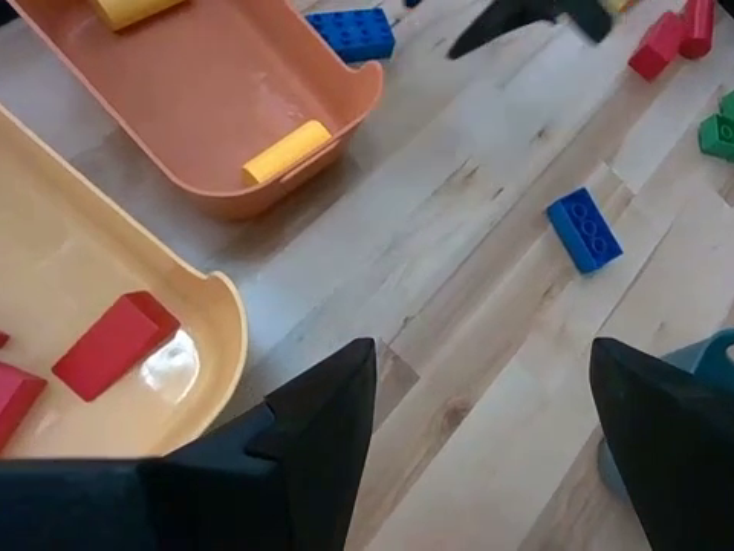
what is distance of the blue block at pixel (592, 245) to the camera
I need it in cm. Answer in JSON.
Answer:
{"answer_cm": 39.7}
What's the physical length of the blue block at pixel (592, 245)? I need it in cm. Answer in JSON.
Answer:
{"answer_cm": 6.4}
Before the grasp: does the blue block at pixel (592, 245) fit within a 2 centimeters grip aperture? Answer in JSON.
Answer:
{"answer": false}
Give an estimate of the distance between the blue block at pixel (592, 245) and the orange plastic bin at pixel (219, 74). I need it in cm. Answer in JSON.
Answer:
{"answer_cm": 30.8}
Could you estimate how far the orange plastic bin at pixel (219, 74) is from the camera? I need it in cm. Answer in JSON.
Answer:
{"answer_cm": 35.1}
